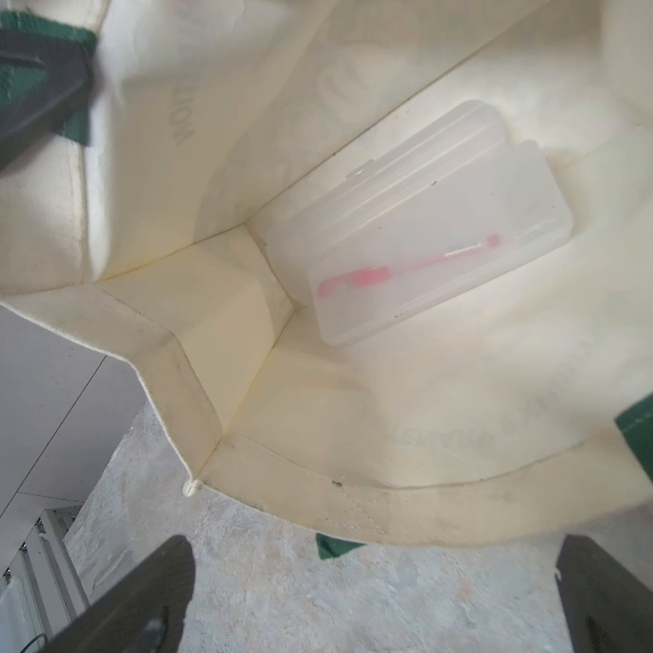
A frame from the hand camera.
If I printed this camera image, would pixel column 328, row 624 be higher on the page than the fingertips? No.
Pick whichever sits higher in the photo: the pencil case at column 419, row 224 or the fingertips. The pencil case at column 419, row 224 is higher in the photo.
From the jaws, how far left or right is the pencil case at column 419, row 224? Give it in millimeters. Approximately 29 millimeters right.
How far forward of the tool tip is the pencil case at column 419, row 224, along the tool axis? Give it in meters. Approx. 0.224 meters.
